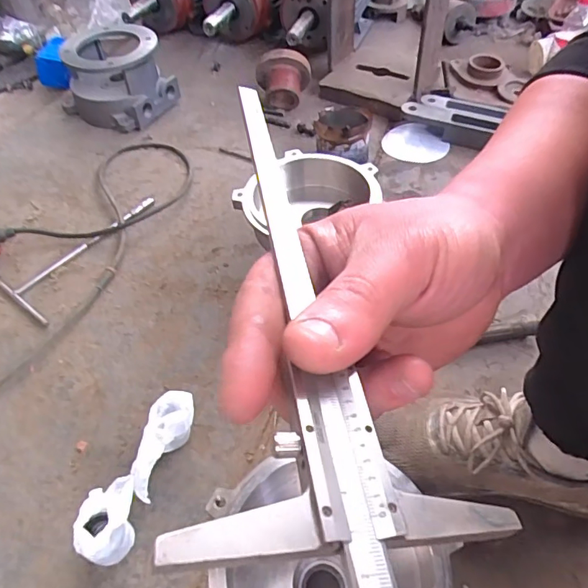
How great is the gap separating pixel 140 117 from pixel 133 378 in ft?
2.01

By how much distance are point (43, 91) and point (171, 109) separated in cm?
36.3

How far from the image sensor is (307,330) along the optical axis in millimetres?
146

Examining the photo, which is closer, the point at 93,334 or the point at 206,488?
the point at 206,488

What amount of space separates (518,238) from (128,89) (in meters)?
0.95

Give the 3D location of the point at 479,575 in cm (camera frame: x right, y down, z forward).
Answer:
(18.8, 28.5, 48.4)

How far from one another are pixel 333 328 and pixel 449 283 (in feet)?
0.18

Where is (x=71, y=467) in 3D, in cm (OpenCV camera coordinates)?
(-26.7, 20.8, 57.3)

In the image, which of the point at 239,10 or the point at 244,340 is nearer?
the point at 244,340

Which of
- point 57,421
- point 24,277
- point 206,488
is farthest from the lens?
point 24,277

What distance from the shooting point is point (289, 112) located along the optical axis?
1.01 metres

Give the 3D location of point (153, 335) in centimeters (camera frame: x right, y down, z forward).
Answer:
(-20.0, 6.0, 68.1)

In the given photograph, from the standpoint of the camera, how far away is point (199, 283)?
743 millimetres

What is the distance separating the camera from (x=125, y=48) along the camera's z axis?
1.03m

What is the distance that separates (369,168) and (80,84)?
678 millimetres

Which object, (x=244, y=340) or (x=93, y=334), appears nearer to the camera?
(x=244, y=340)

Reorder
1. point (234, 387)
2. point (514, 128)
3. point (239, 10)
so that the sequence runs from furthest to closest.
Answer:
point (239, 10)
point (514, 128)
point (234, 387)

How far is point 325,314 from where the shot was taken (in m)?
0.15

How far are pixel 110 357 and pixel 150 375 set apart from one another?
6.6 cm

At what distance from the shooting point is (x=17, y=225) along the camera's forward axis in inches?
33.06

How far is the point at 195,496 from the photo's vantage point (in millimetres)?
535

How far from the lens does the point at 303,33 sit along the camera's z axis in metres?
1.08

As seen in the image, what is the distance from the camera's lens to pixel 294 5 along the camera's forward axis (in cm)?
107.4
